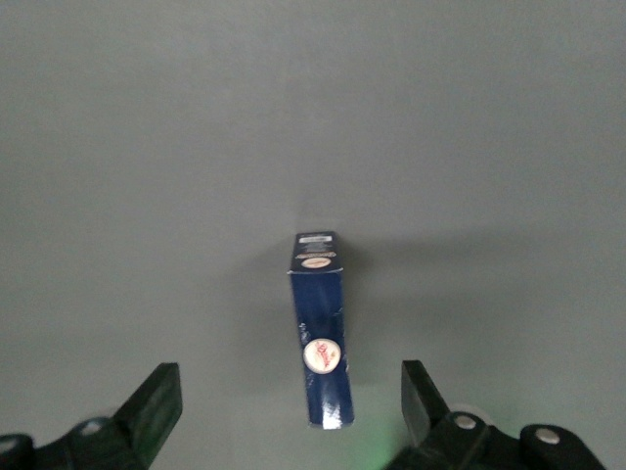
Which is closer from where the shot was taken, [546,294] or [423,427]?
[423,427]

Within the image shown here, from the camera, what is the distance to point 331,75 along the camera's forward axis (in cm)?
14.9

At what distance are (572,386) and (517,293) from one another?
0.184ft

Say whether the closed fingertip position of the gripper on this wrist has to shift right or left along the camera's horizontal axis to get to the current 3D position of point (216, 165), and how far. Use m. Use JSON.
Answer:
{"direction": "left", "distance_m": 0.029}

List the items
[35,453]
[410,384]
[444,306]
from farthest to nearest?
[444,306] → [410,384] → [35,453]

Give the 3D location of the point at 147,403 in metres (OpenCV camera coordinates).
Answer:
(-0.054, 0.052, 0.120)

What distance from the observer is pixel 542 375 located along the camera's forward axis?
0.585ft

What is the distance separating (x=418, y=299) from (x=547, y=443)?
3.32 inches

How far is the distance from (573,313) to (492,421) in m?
0.065

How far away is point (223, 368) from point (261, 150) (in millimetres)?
104

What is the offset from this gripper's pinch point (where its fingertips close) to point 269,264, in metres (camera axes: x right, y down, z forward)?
(-0.008, -0.041, 0.005)

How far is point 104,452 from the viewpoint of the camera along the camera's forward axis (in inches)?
3.49

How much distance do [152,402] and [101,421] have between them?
19 mm

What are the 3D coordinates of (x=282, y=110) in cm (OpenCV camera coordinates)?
(-1.4, -5.2, 15.3)

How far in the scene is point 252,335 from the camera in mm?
177

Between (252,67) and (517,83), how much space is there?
0.106 metres

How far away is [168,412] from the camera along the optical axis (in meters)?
0.138

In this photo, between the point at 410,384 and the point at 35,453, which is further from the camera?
the point at 410,384

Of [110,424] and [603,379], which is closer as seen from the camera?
[110,424]

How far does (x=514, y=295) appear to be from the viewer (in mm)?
169

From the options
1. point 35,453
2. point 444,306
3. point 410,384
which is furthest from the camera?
point 444,306

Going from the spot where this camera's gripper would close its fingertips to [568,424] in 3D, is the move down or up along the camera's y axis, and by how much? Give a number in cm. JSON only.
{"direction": "down", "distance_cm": 3.8}

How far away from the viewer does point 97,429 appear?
0.103 meters

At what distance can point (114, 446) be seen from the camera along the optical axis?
0.091 meters

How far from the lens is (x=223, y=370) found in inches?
7.16

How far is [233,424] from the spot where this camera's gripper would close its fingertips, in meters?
0.056

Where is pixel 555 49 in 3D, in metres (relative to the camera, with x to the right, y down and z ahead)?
(0.093, -0.074, 0.147)
